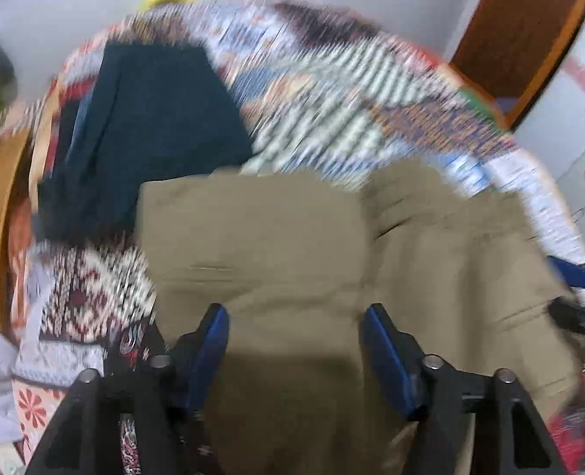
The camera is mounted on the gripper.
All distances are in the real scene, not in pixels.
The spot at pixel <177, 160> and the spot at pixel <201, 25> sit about 41.1 cm from each other.
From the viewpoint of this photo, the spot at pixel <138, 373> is 6.4 cm away.
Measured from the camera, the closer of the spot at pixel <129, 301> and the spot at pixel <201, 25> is the spot at pixel <129, 301>.
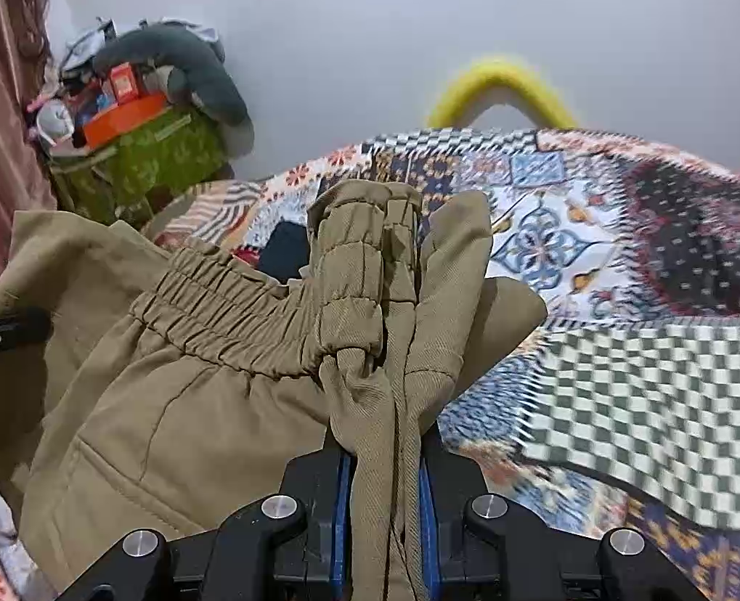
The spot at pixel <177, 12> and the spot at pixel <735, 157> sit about 190.1 cm from each other.
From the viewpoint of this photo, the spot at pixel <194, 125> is 140.6 cm away.
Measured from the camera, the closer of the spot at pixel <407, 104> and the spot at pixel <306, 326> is the spot at pixel <306, 326>.
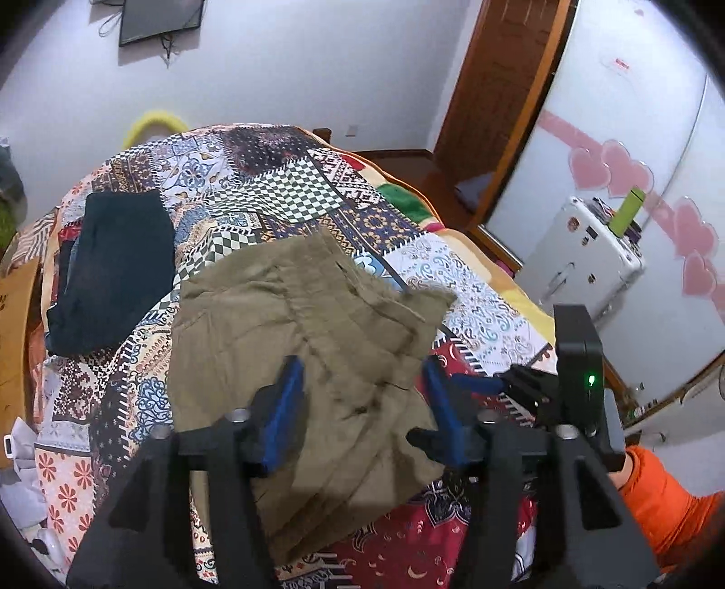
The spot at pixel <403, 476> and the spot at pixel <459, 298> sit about 26.8 cm from each other.
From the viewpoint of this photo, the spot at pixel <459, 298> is 38.0 cm away.
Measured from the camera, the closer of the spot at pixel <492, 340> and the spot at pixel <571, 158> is the spot at pixel <492, 340>.
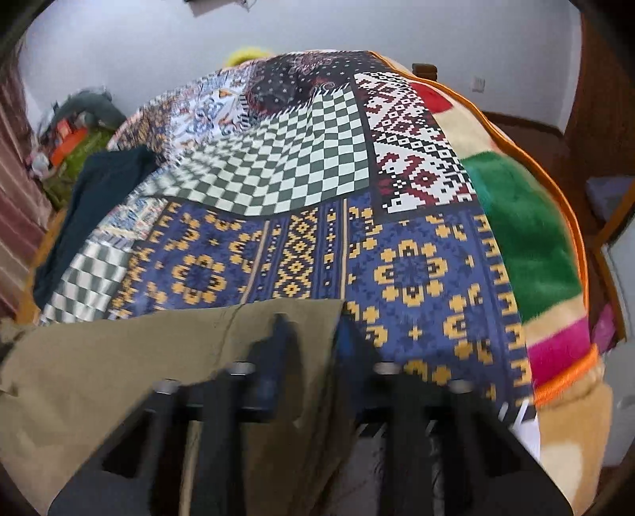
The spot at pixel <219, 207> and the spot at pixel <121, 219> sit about 10.5 cm from each other.
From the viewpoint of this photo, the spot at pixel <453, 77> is 88.7 cm away.
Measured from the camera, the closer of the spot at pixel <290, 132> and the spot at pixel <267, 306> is the spot at pixel <267, 306>.
